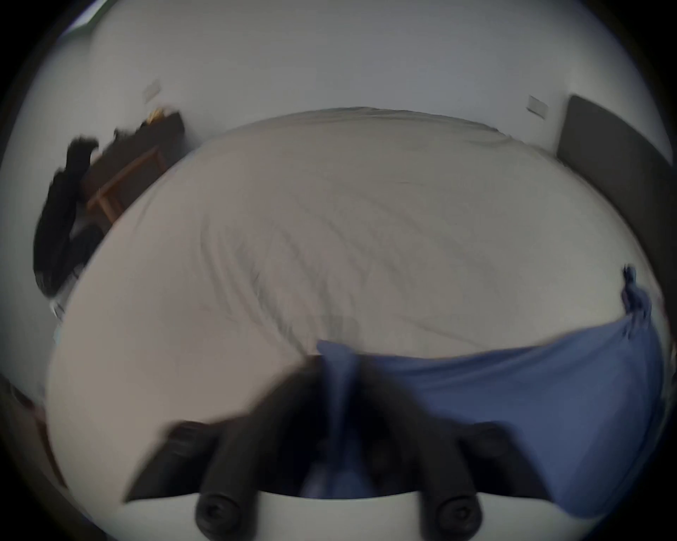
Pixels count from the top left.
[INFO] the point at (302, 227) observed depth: 19.7 cm.
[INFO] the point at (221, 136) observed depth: 68.5 cm.
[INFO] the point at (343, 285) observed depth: 15.2 cm.
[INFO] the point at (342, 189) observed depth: 23.7 cm.
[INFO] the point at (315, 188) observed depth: 24.4 cm.
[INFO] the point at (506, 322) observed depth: 11.7 cm.
